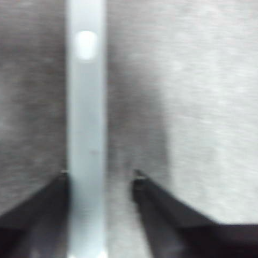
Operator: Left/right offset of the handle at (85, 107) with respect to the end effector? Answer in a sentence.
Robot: My estimate is 9 mm left.
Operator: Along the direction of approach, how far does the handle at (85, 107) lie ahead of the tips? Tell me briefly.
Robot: Looks like 15 mm.
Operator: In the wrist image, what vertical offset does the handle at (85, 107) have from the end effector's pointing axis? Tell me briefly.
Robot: Just 38 mm up.
